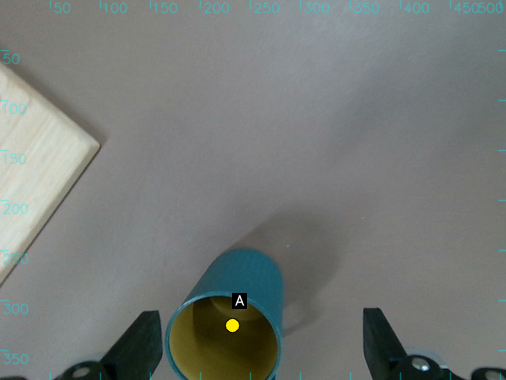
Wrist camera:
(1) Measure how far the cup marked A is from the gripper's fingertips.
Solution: 5.9 in
